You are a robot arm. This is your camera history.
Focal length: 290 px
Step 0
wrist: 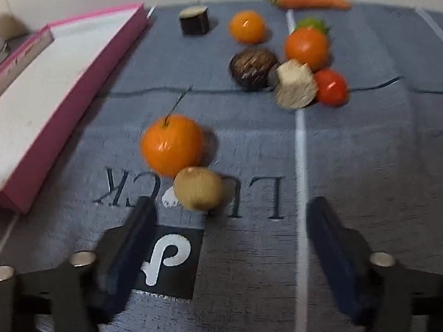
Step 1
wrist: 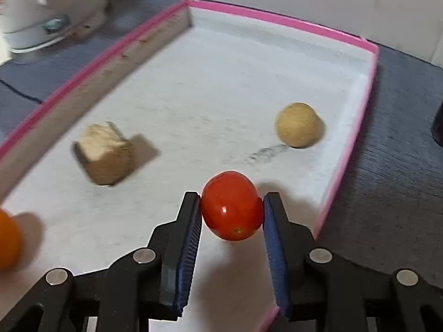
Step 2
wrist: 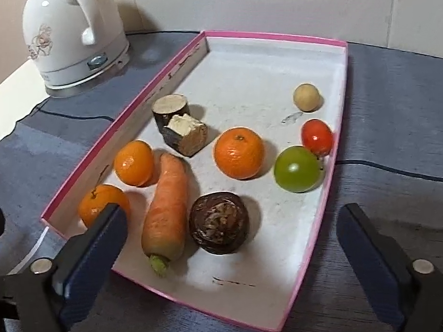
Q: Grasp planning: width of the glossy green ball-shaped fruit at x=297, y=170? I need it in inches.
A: 1.4
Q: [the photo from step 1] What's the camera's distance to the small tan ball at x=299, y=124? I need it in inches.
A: 6.4
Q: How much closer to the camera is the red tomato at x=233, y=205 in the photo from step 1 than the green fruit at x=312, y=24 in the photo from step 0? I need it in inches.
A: 5.7
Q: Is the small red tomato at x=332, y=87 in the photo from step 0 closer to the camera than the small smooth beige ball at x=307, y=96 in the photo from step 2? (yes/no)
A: Yes.
